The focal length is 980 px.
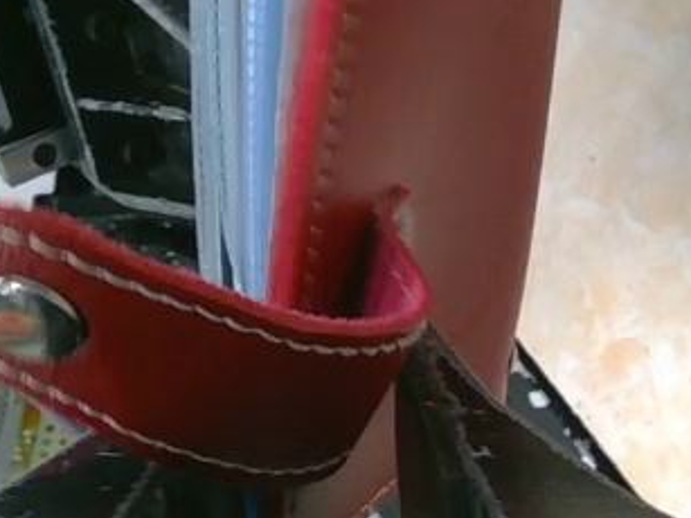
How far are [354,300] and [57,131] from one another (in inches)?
4.99

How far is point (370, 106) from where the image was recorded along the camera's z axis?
118 millimetres

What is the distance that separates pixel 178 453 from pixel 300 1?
5.2 centimetres

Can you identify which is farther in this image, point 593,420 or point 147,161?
point 593,420

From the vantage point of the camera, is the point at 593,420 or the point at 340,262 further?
the point at 593,420

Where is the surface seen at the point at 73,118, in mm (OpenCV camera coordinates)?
(-60, -31, 214)

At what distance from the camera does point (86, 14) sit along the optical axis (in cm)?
20.0

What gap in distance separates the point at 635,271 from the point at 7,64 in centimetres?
22.0

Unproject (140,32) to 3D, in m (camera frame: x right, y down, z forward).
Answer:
(-0.044, -0.048, 0.204)

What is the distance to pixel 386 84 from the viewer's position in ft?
0.393

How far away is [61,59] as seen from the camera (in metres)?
0.204

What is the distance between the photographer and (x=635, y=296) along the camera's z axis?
337 mm

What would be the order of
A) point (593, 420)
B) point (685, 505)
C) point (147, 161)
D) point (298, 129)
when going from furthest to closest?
point (593, 420) → point (685, 505) → point (147, 161) → point (298, 129)

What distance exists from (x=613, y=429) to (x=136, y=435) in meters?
0.277

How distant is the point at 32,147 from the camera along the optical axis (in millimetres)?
224

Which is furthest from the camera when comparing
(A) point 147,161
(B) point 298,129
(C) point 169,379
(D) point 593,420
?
(D) point 593,420

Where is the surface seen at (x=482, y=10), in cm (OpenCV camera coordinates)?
(1.9, -3.5, 13.6)

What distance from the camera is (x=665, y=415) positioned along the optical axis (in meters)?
0.320

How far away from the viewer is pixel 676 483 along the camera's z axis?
31.3 cm

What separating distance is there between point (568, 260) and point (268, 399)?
0.293 meters

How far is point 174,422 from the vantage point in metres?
0.090

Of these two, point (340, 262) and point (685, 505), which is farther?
point (685, 505)

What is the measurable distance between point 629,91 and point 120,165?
0.208m
